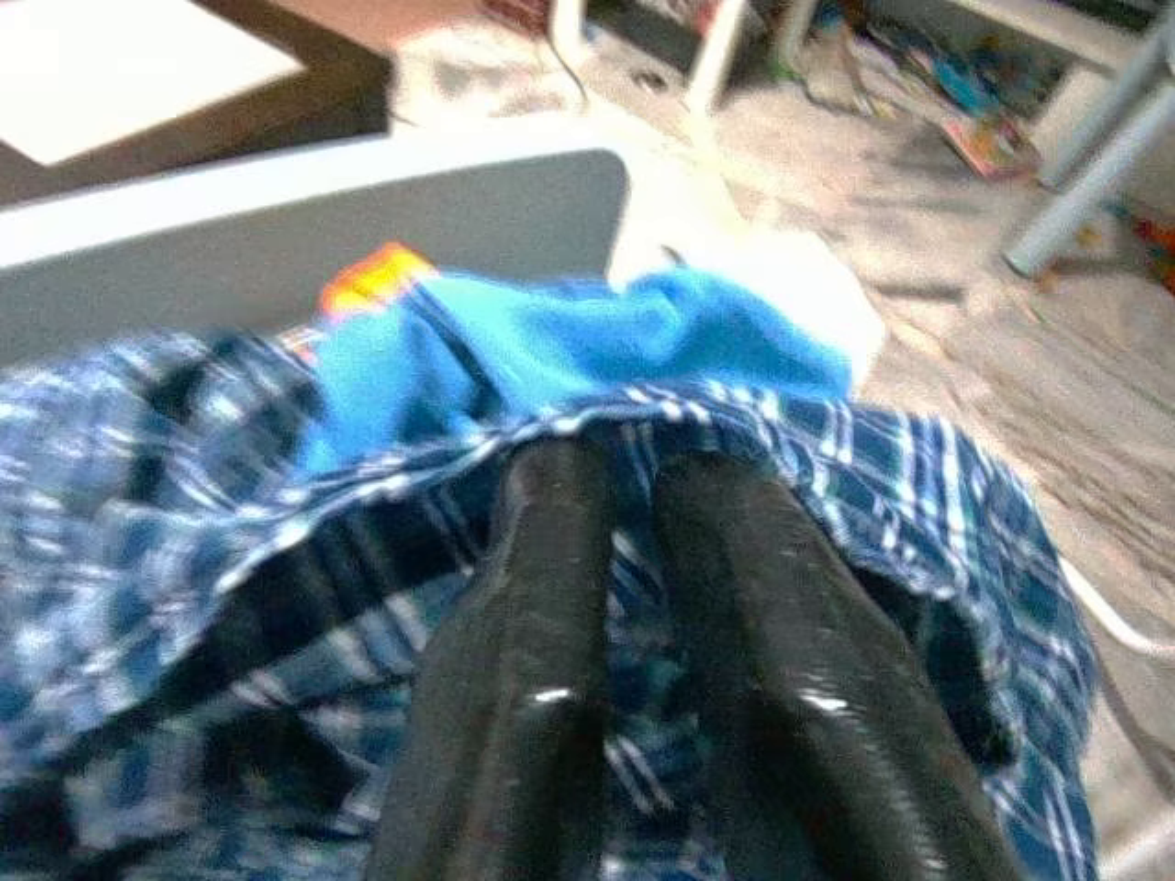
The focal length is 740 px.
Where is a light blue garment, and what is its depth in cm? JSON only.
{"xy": [463, 353], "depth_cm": 18.5}
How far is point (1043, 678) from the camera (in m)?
0.175
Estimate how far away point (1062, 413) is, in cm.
127.9
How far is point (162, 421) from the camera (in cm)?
16.4
